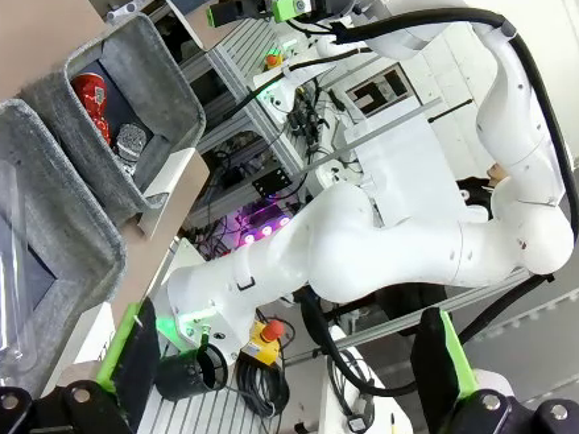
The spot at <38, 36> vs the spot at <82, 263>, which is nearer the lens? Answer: The spot at <82, 263> is closest.
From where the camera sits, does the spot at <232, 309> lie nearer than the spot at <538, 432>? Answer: no
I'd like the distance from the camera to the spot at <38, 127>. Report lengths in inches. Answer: That's 16.2 inches.
